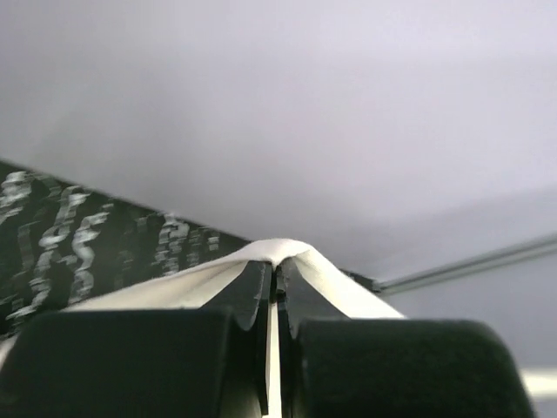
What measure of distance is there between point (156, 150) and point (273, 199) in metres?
0.204

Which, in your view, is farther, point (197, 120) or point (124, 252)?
point (124, 252)

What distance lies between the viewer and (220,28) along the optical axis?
0.302 metres

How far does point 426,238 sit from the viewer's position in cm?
70.8

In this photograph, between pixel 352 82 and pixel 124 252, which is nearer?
pixel 352 82

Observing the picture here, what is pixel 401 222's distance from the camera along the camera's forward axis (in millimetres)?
646

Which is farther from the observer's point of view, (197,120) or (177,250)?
(177,250)

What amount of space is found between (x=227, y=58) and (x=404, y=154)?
0.876ft

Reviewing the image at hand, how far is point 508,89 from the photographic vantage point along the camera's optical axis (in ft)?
1.194

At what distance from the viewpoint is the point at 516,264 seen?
745 mm

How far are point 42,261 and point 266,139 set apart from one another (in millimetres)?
352

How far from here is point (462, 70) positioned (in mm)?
342

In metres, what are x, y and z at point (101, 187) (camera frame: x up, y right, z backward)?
(0.040, -0.288, -0.543)

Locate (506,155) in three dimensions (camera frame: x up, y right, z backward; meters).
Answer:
(0.079, 0.314, -0.467)

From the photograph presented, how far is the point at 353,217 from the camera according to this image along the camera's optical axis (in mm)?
625

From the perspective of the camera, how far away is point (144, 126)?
41.6 cm

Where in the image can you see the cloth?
(283, 252)

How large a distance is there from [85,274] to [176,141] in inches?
9.55
